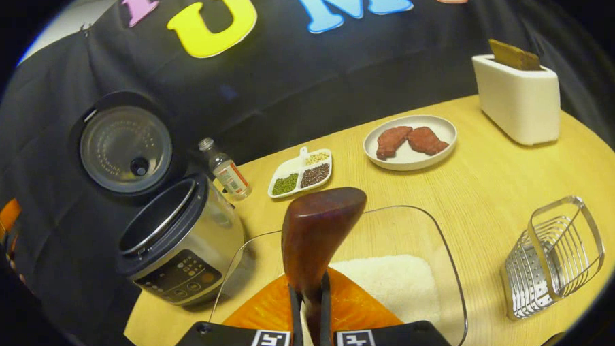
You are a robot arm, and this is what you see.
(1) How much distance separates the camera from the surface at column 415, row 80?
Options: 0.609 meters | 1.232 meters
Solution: 0.609 meters
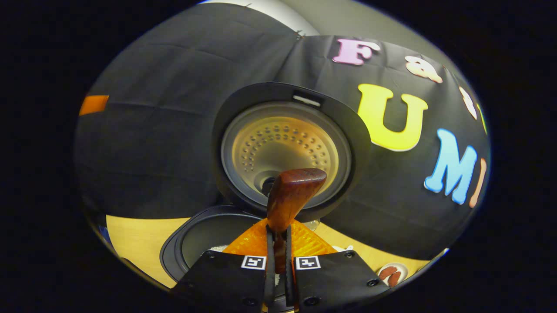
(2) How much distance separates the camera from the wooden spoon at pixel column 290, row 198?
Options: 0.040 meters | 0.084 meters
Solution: 0.084 meters
